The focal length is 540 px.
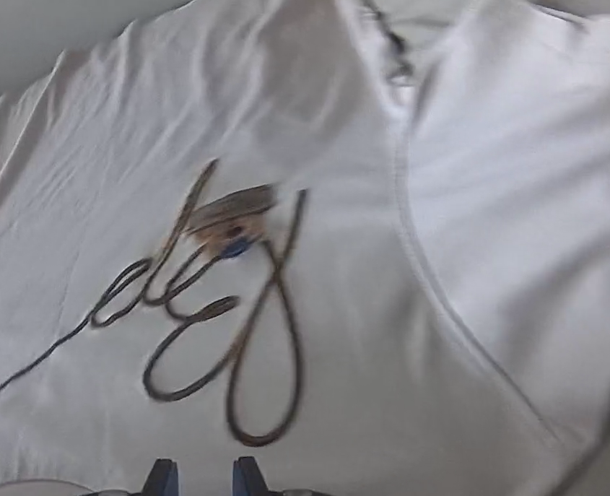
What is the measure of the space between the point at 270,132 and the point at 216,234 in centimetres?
8.4

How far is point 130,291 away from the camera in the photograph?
0.25 meters

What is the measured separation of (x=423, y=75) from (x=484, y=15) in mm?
49

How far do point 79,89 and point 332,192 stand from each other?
32.1 cm

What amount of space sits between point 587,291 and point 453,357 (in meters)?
0.05

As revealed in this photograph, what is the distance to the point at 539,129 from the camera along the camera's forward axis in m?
0.21

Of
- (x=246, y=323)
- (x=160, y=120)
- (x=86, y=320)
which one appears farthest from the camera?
(x=160, y=120)

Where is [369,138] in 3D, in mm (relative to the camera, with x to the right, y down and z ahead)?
(34, -57, 275)

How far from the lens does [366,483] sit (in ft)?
0.51

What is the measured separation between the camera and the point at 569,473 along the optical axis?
5.48 inches

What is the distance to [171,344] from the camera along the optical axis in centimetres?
21.5

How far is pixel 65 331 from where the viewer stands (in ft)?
0.81

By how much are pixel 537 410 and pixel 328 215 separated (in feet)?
0.41

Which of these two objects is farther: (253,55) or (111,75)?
(111,75)

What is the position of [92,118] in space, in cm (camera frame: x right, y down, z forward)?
(-16.9, -11.2, 41.1)

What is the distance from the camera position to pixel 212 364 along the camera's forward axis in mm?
202

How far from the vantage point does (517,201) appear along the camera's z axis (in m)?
0.20

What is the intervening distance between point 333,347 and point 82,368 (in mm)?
116

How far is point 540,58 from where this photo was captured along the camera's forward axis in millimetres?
220

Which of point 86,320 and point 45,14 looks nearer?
point 86,320

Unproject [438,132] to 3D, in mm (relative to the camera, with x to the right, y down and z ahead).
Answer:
(65, -57, 251)

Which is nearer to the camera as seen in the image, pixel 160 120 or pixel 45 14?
pixel 160 120

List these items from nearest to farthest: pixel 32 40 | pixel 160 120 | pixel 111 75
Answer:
pixel 160 120 → pixel 111 75 → pixel 32 40
